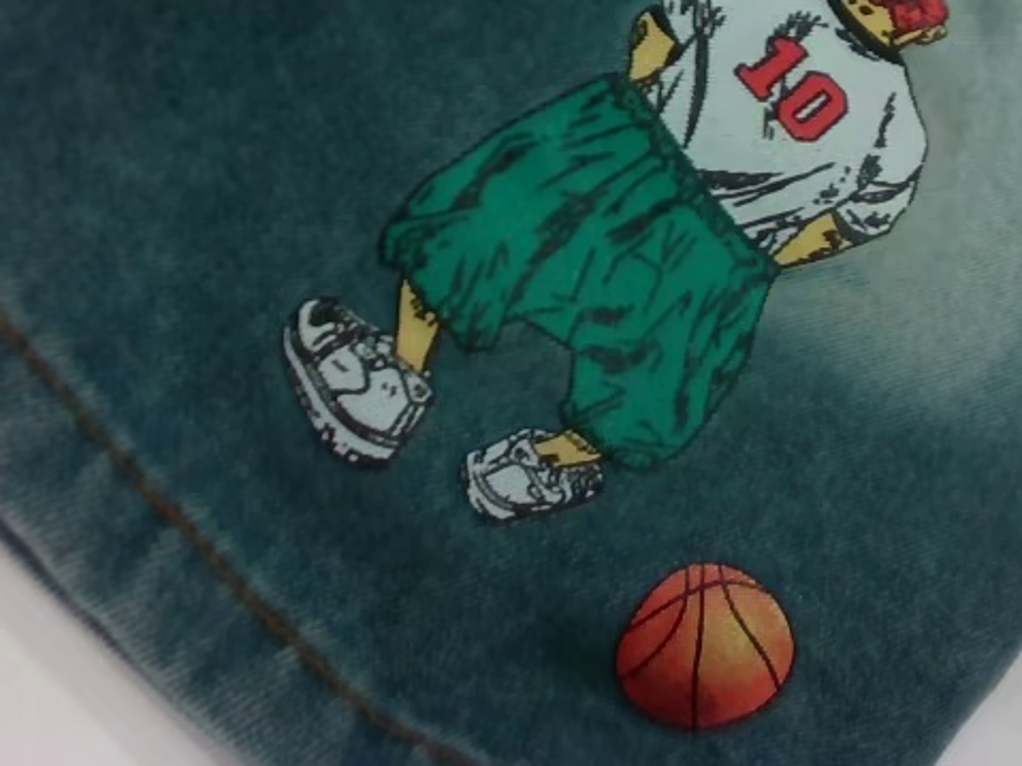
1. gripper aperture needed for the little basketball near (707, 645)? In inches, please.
Something like 1.1 in.
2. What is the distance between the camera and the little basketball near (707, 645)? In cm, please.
The depth is 20.8 cm.
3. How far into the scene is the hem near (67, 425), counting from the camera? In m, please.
Somewhere near 0.174 m.
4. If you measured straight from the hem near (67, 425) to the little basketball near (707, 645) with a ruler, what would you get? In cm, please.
It comes to 10.4 cm.
